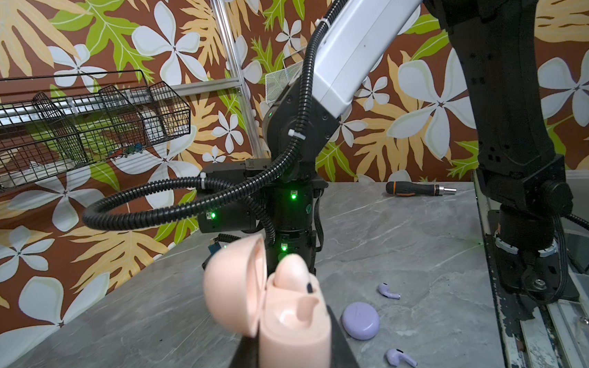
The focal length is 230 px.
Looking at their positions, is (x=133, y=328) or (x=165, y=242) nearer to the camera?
(x=133, y=328)

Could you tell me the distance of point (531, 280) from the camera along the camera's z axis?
31.7cm

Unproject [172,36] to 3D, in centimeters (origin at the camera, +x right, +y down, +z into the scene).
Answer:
(-36.7, -41.5, 70.0)

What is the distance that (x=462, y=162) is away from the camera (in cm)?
63.8

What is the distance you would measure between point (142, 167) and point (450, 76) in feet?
2.704

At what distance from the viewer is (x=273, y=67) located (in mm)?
820

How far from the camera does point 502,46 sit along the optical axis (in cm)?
24.0

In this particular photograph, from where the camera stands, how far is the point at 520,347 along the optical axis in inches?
10.39

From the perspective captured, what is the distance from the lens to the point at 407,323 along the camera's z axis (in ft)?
1.036

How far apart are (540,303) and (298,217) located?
33.4 centimetres

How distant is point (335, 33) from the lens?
204mm

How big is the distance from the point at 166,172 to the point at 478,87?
72.5cm

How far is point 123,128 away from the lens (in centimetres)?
56.8

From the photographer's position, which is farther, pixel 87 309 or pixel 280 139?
pixel 87 309

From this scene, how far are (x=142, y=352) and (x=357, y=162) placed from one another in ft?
2.318

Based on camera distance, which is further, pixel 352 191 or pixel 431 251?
pixel 352 191

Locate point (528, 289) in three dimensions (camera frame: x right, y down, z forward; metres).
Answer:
(0.309, 0.131, 0.310)
